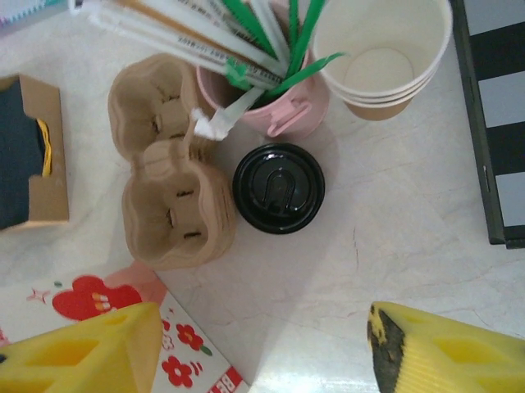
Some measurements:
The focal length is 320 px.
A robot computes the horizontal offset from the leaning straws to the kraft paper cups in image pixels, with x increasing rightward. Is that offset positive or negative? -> positive
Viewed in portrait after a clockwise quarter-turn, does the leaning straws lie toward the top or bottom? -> top
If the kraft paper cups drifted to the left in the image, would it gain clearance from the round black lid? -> no
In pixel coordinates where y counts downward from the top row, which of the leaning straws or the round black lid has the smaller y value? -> the leaning straws
